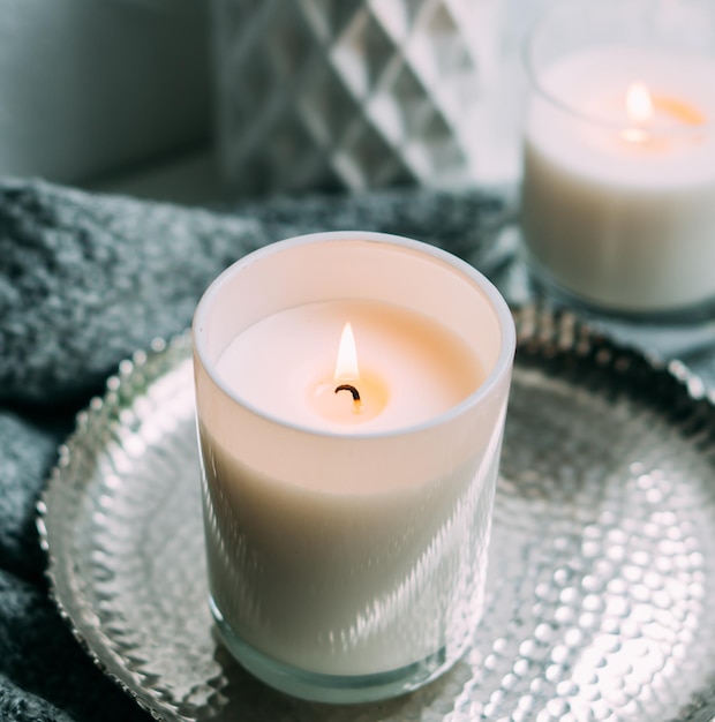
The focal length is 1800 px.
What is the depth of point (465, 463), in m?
0.435
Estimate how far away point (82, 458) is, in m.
0.542
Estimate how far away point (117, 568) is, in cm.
51.5
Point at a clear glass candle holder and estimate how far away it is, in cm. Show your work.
Pixel: (350, 484)
Edge pixels: (343, 699), (353, 232)
Size in pixels = sqrt((353 - 343)^2 + (699 - 232)^2) = 467 px
Physical size: about 11.9 cm
Depth = focal length * physical size / size in pixels = 1800 * 11.9 / 467 = 45.9 cm
